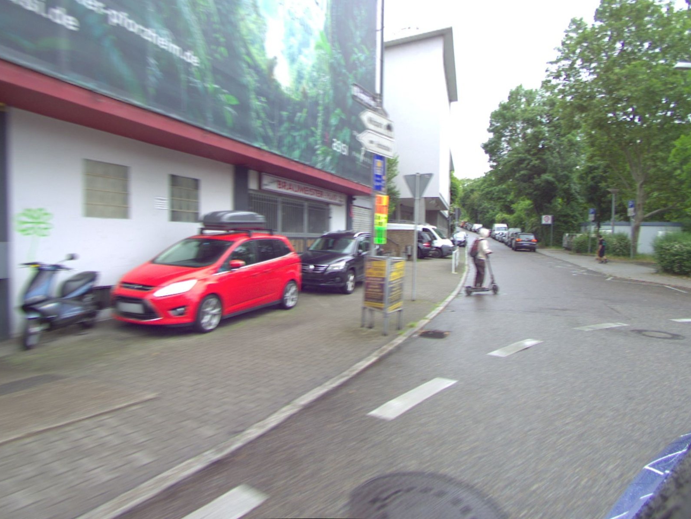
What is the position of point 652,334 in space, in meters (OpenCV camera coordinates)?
(5.24, 1.23, 7.78)

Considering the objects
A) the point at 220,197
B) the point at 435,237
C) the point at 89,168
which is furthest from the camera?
the point at 435,237

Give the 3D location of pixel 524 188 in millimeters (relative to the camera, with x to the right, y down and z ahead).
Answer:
(19134, -7358, 47481)

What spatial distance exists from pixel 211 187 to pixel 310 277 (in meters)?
3.45

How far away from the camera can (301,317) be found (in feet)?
28.4

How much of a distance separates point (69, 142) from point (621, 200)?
112 feet

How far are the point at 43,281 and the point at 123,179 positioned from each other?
107 inches

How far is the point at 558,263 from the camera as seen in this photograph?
2488 cm

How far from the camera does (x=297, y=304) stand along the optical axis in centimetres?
1009

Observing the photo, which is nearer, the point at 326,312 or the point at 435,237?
the point at 326,312

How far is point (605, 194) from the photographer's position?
114 feet

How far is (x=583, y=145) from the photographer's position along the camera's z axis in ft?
143

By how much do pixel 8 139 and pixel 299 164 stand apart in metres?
7.31

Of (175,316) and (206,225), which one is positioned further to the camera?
(206,225)

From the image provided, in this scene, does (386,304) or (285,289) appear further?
(285,289)

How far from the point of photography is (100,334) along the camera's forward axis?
21.6 feet

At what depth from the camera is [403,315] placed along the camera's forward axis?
8050 millimetres

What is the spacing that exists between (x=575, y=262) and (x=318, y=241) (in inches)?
748

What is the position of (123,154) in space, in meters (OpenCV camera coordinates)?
(-4.21, -1.92, 7.81)

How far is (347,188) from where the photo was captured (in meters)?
16.5

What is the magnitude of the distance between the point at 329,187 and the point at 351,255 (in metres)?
4.98

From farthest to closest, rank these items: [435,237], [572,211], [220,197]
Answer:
[572,211]
[435,237]
[220,197]

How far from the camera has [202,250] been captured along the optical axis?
903cm
